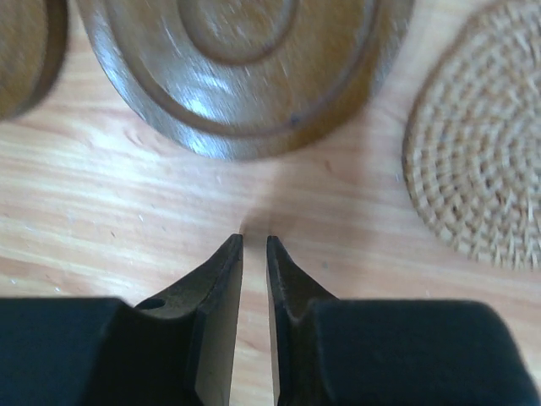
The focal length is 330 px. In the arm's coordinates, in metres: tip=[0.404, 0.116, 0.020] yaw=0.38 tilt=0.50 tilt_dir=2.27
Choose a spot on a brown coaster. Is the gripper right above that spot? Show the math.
Brown coaster: pixel (245, 60)
Spot straight below the gripper: (255, 240)
Error right in the picture ≈ 0.000 m
Error up in the picture ≈ 0.076 m
Picture right, in the arm's axes = (cos(yaw), sin(yaw)) = (cos(0.38), sin(0.38)) = (0.929, 0.371)
Picture up, in the arm's axes = (-sin(yaw), cos(yaw)) = (-0.371, 0.929)
Move = error right × picture right + error up × picture up = 0.000 × (0.929, 0.371) + 0.076 × (-0.371, 0.929) = (-0.028, 0.071) m
Goal = tip + move = (0.404, 0.116) + (-0.028, 0.071) = (0.376, 0.187) m
Length of the move = √((-0.028)² + 0.071²) = 0.076 m
Lined up (within 0.02 m)? 0.076 ≥ 0.02, so no
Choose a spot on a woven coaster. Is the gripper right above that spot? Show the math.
Woven coaster: pixel (482, 144)
Spot straight below the gripper: (255, 240)
Error right in the picture ≈ 0.085 m
Error up in the picture ≈ 0.049 m
Picture right, in the arm's axes = (cos(yaw), sin(yaw)) = (cos(0.38), sin(0.38)) = (0.929, 0.371)
Picture up, in the arm's axes = (-sin(yaw), cos(yaw)) = (-0.371, 0.929)
Move = error right × picture right + error up × picture up = 0.085 × (0.929, 0.371) + 0.049 × (-0.371, 0.929) = (0.061, 0.077) m
Goal = tip + move = (0.404, 0.116) + (0.061, 0.077) = (0.465, 0.193) m
Length of the move = √(0.061² + 0.077²) = 0.098 m
Lined up (within 0.02 m)? 0.098 ≥ 0.02, so no
